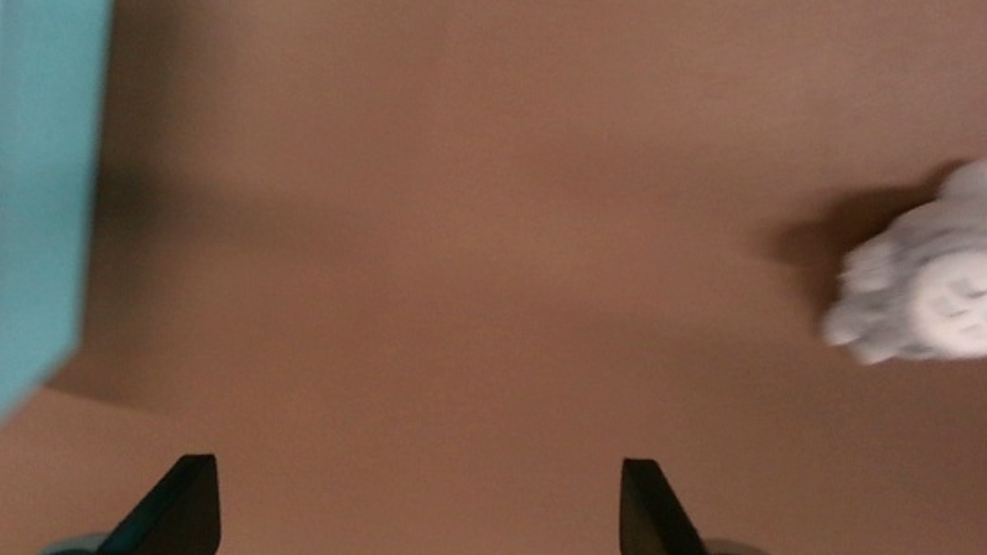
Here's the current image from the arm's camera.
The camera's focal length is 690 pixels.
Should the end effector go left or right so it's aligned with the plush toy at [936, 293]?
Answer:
Right for the plush toy at [936, 293].
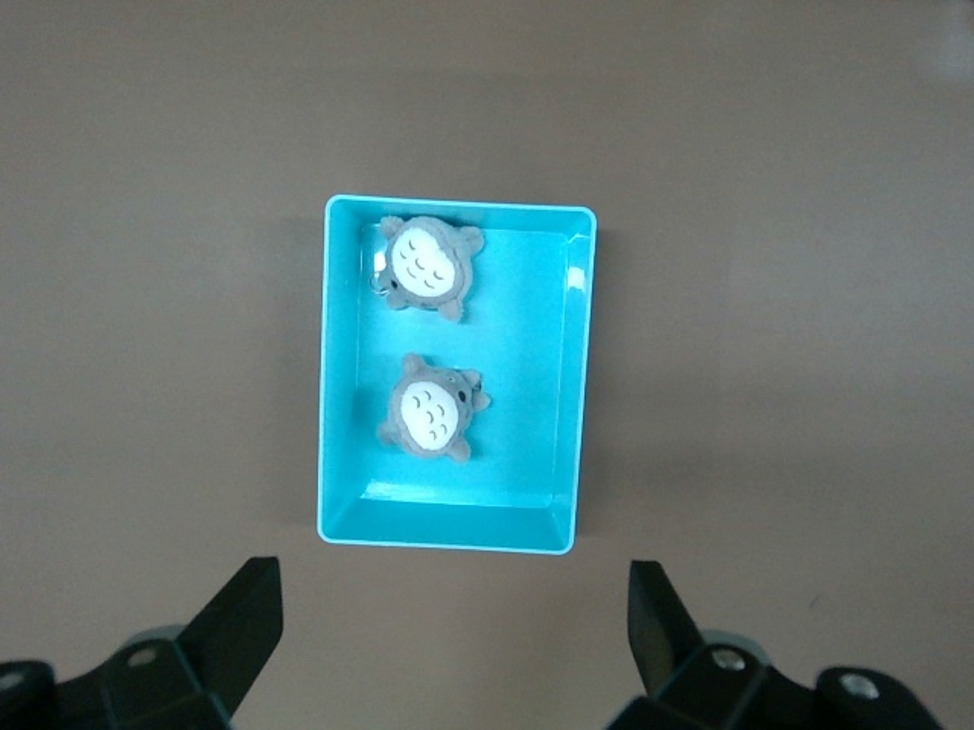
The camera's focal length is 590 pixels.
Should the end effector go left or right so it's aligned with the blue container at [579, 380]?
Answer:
Right for the blue container at [579, 380].
